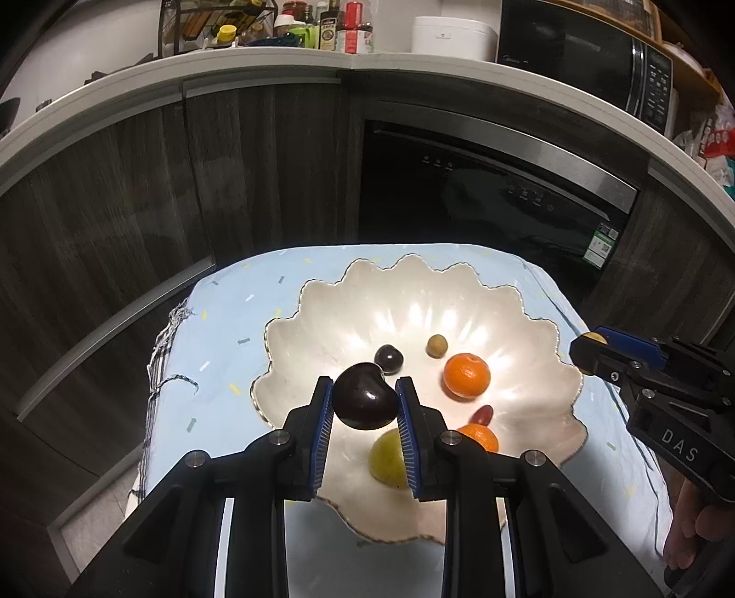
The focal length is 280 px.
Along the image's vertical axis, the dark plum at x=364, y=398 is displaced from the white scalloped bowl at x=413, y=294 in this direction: down.
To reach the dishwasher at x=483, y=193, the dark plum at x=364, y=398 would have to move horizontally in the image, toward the right.
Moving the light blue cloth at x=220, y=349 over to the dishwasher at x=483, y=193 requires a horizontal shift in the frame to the right.
